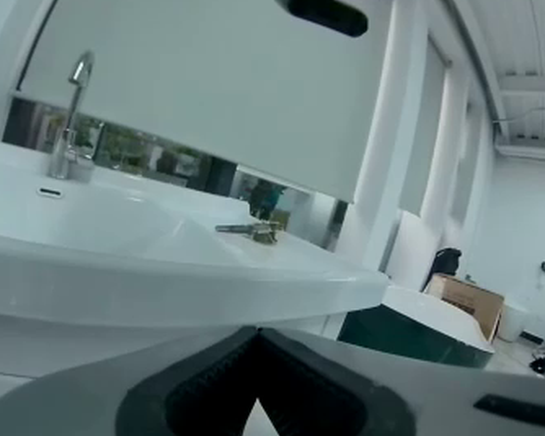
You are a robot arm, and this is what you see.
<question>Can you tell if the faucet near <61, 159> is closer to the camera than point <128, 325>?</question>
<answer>no</answer>
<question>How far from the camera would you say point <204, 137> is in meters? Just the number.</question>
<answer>0.798</answer>
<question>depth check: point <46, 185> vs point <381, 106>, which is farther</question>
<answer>point <381, 106></answer>
